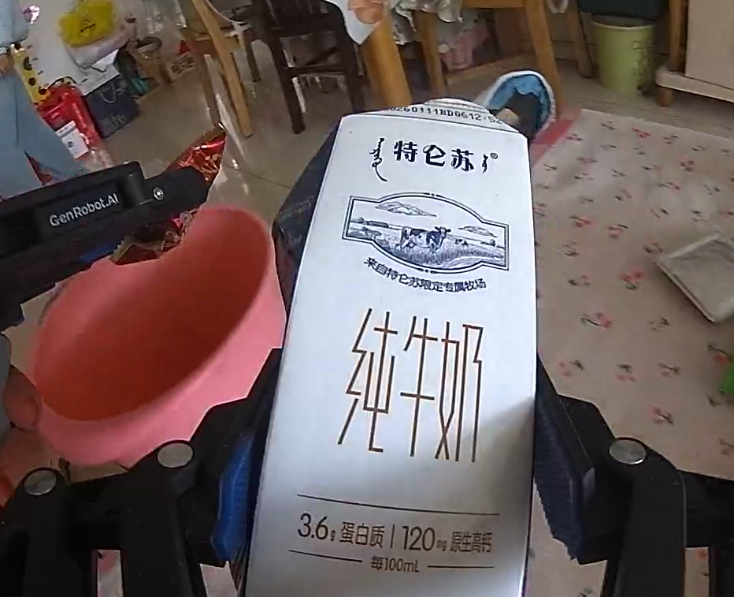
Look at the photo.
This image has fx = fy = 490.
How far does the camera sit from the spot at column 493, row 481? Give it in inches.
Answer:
3.5 in or so.
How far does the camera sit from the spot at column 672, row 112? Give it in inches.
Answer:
45.5 in or so.
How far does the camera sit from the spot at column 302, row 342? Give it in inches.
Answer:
3.7 in or so.
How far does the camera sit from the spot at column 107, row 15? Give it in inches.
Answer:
92.9 in or so.
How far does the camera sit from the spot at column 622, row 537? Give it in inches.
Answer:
2.2 in or so.
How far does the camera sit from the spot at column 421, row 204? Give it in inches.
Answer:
4.2 in or so.
